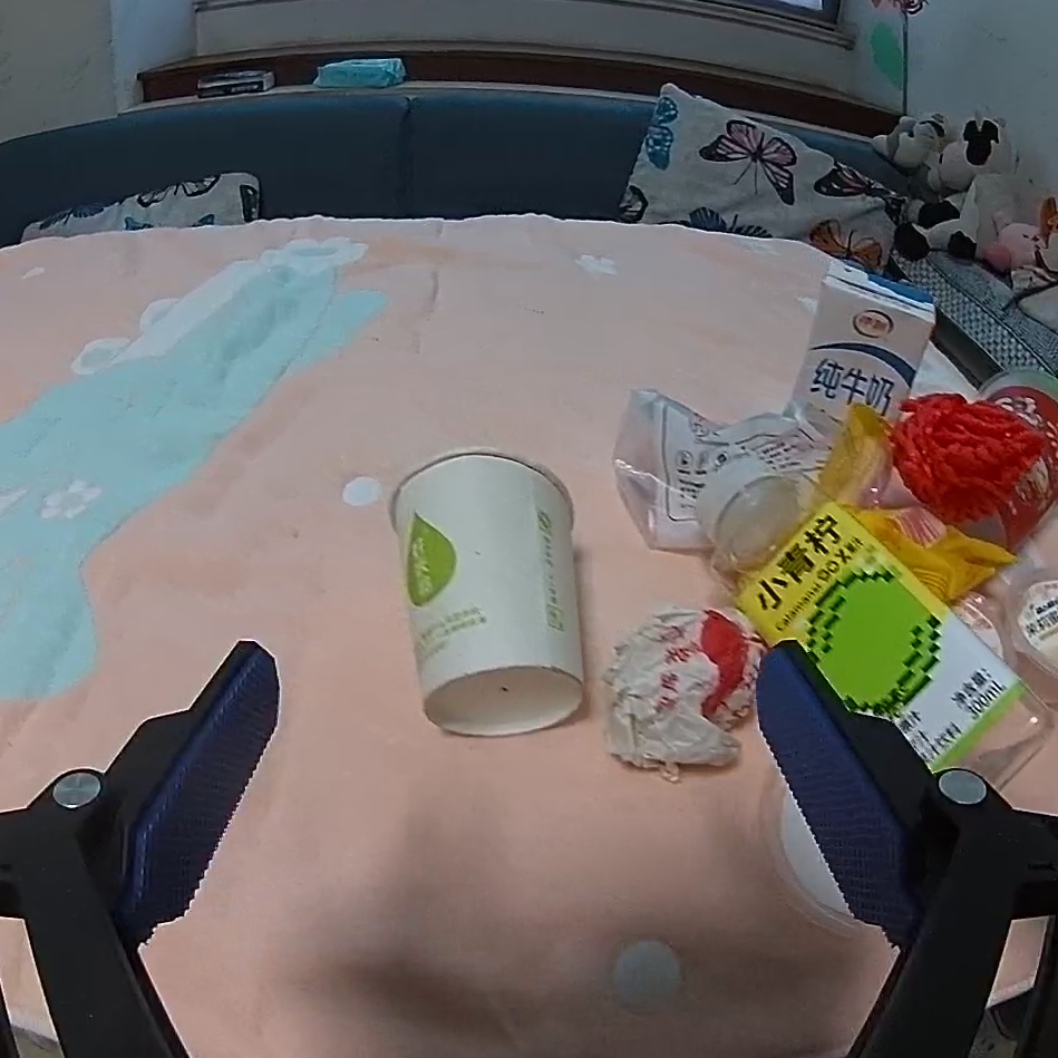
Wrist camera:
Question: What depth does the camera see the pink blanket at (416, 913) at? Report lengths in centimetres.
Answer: Somewhere near 17 centimetres.

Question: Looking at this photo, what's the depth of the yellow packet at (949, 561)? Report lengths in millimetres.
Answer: It's 243 millimetres away.

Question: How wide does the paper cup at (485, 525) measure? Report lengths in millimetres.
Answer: It's about 56 millimetres across.

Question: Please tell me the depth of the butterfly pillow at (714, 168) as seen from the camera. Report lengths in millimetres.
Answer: Its depth is about 1205 millimetres.

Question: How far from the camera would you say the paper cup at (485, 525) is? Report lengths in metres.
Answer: 0.23 metres from the camera.

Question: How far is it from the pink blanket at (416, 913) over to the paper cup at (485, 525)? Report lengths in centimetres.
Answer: Best guess: 13 centimetres.

